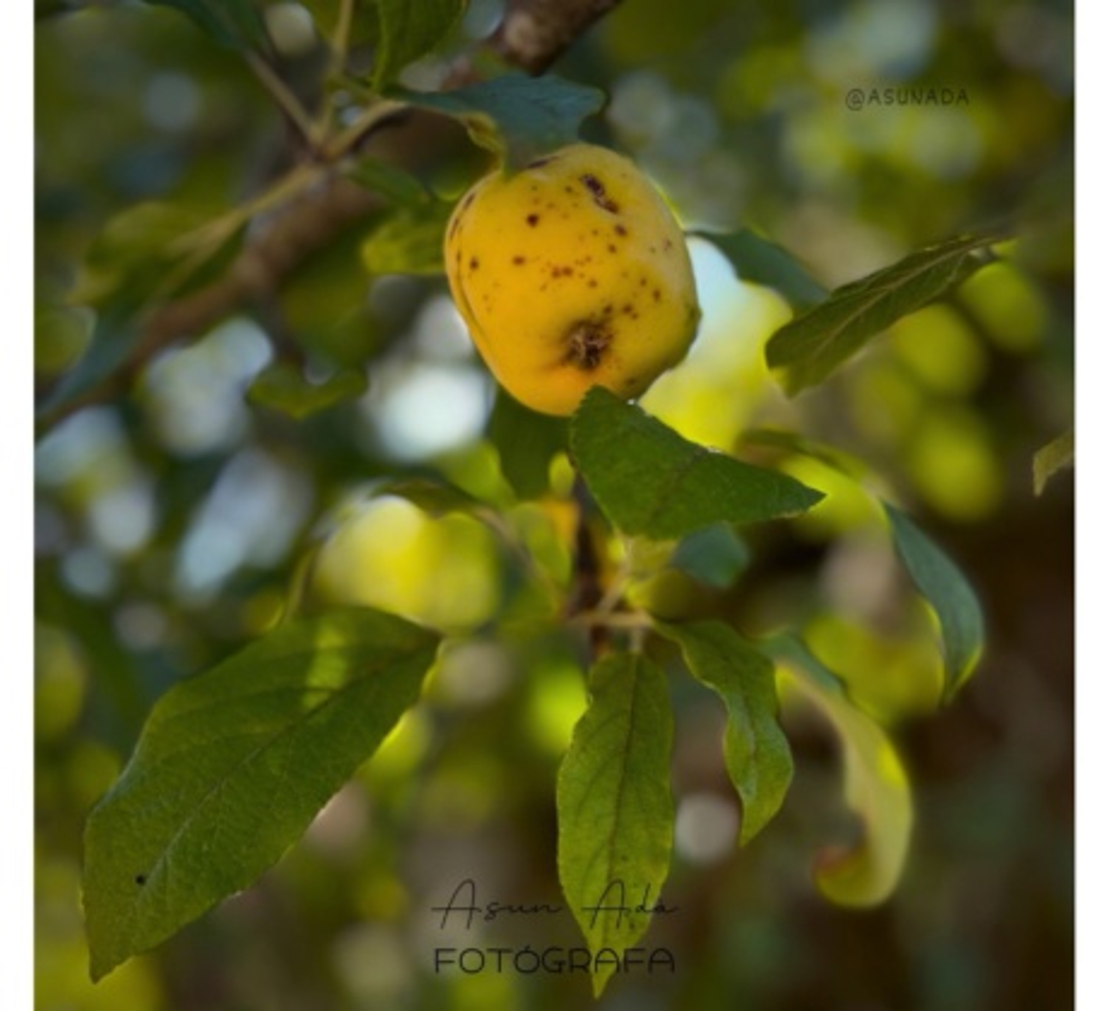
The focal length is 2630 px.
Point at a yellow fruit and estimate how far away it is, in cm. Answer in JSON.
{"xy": [572, 278], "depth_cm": 45.0}
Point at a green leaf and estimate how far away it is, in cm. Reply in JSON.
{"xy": [239, 769], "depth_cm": 49.6}
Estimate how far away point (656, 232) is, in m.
0.458
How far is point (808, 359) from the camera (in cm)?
51.1
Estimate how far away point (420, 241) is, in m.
0.538
